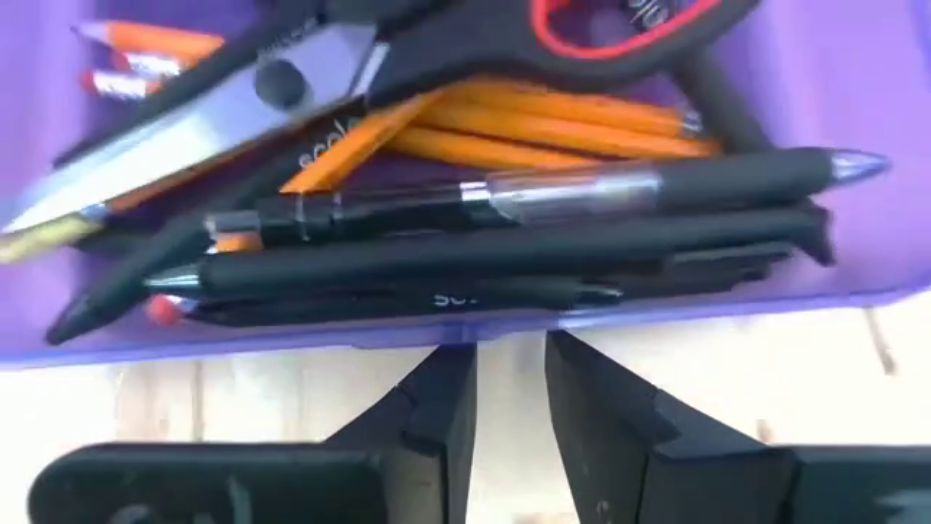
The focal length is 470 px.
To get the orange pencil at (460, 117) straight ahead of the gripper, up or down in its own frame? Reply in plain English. To aim directly at the orange pencil at (460, 117), the end effector must shift, in its own frame, up.
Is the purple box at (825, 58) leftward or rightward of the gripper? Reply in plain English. The lateral correction needed for the purple box at (825, 58) is to the right.
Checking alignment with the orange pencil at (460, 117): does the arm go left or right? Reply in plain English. Measured against the claw, the orange pencil at (460, 117) lies left.
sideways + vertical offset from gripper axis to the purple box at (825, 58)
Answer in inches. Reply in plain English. The sideways and vertical offset from the gripper's axis to the purple box at (825, 58) is 3.4 inches right and 2.5 inches up.
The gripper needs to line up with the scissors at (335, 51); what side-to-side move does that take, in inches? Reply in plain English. Measured sideways from the fingers, the position of the scissors at (335, 51) is 1.4 inches left.
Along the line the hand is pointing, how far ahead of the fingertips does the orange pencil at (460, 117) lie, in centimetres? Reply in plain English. Only counting the approach direction, the orange pencil at (460, 117) is forward of the fingertip plane by 1.8 centimetres.
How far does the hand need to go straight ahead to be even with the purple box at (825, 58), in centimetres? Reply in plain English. In the gripper's forward direction, the gap from the tips to the purple box at (825, 58) measures 4.3 centimetres.
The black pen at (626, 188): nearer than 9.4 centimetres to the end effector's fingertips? yes
